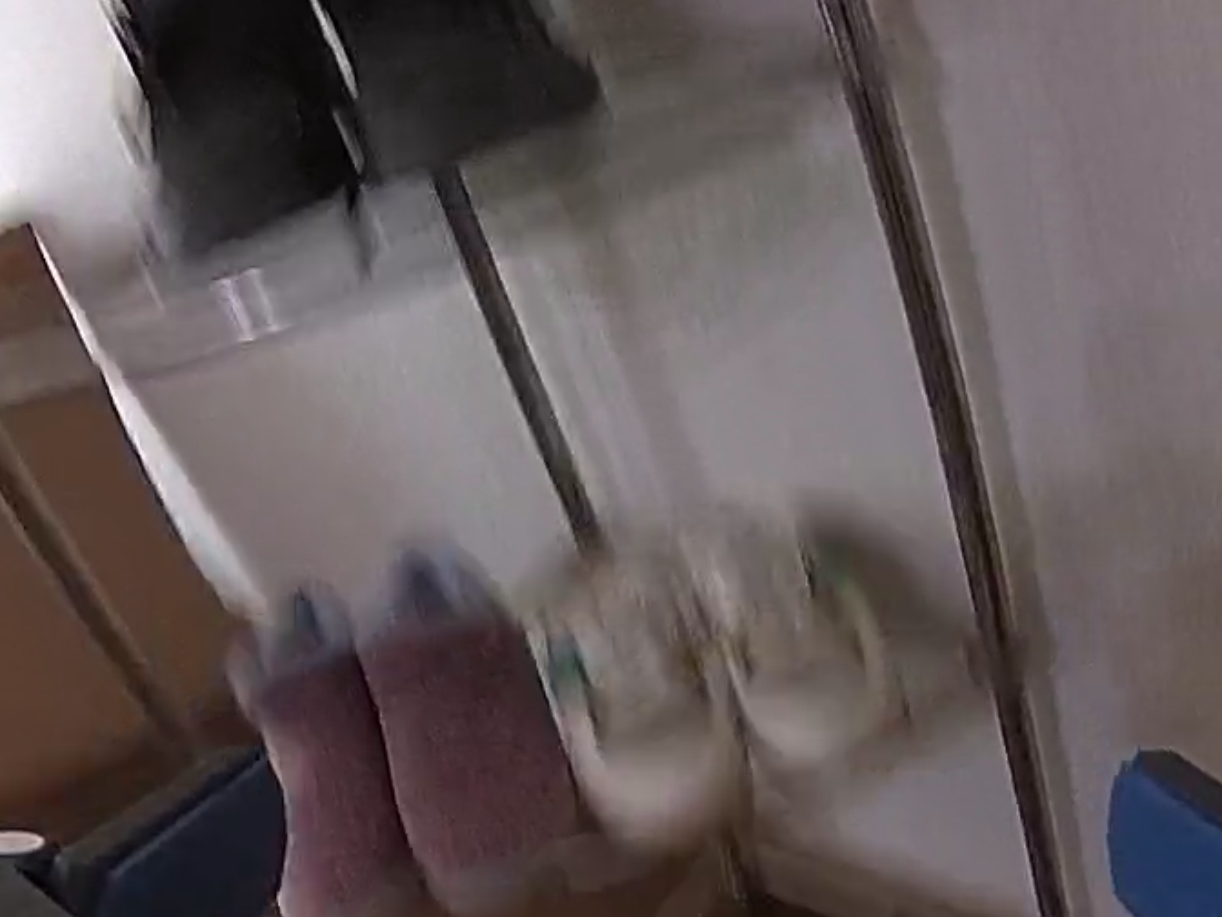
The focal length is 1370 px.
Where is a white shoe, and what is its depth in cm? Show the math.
Position in the image: (637, 686)
Endpoints: (563, 733), (722, 676)
Apparent span = √((722 − 563)² + (733 − 676)²) = 169 px
Physical span ≈ 10.1 cm
Distance from the camera = focal length × physical span ÷ apparent span = 1370 × 10.1 ÷ 169 = 81.9 cm
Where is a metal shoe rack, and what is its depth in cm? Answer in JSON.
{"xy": [162, 324], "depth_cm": 58.5}
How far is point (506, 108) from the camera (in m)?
0.543
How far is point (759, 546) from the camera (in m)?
0.824
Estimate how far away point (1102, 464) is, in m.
0.725
